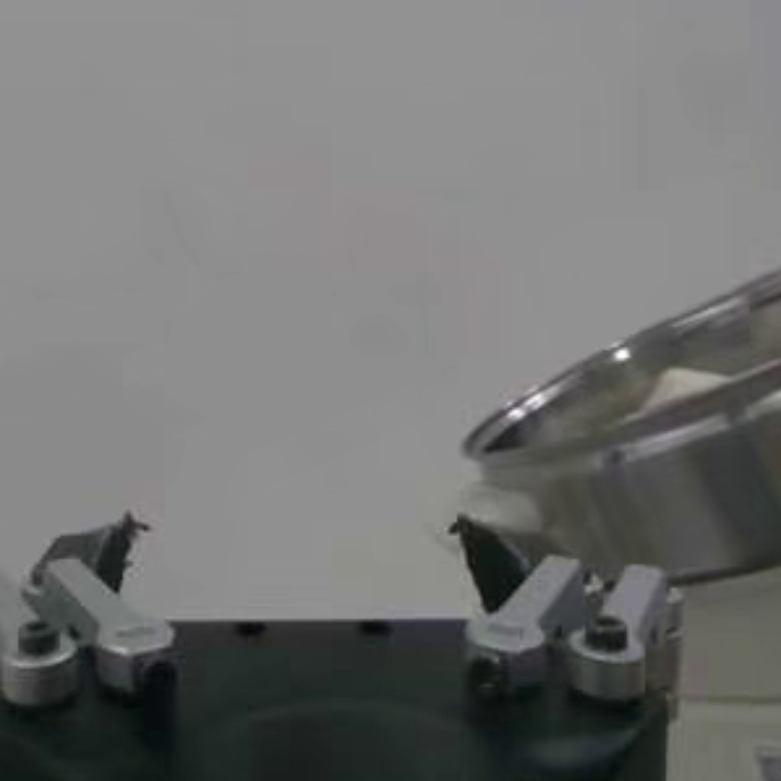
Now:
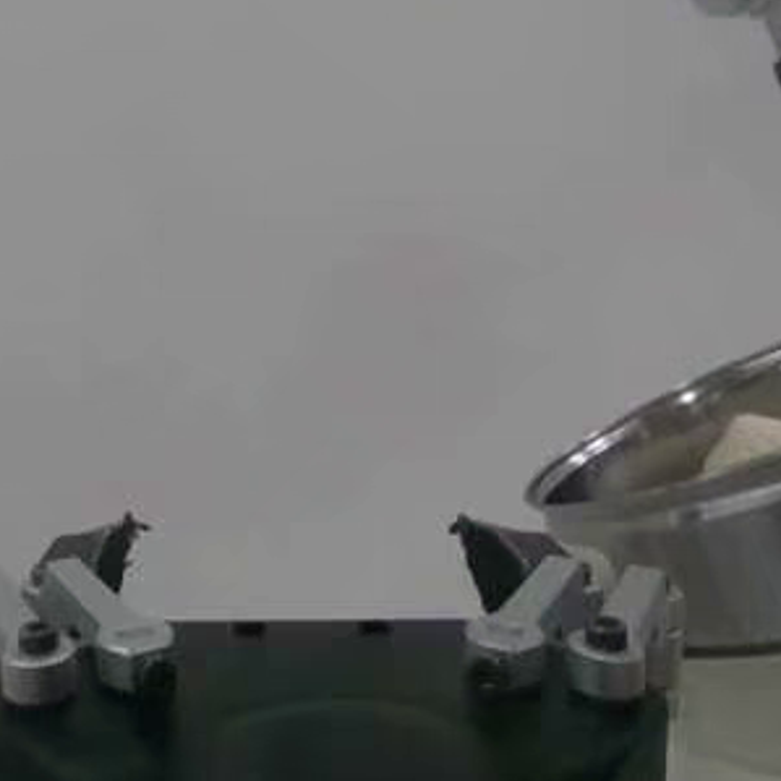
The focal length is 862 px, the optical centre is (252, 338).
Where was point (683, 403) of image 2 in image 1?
[617, 359]
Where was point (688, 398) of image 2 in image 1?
[622, 355]
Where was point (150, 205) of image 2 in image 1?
[105, 166]
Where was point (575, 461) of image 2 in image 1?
[514, 415]
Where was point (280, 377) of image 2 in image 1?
[235, 337]
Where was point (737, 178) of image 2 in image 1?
[682, 144]
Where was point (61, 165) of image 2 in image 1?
[15, 126]
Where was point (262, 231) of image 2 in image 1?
[217, 192]
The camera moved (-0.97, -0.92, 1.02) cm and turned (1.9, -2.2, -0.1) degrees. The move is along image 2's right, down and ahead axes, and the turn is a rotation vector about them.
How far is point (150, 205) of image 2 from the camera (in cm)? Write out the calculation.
Match in image 1: (105, 166)
Lens distortion: small
With the camera's turn undone = (105, 166) rotated by (-1.9, 2.2, 0.1) degrees = (140, 196)
Disparity in x = 140 - 150 = -10 px
Pixels from centre = 140 - 252 = -112 px
Depth = (focal length * move right - pixels from centre * move ahead) / disparity = (862 * (-0.97) - (-112) * 1.02) / (-10) = (-836.14 - (-114.24)) / (-10) = -721.9 / (-10) = 72.2 cm
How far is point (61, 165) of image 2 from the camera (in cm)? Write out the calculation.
Match in image 1: (15, 126)
Lens distortion: small
With the camera's turn undone = (15, 126) rotated by (-1.9, 2.2, 0.1) degrees = (52, 158)
Disparity in x = 52 - 61 = -9 px, too small to triangulate
Estimated depth ~ 72.6 cm
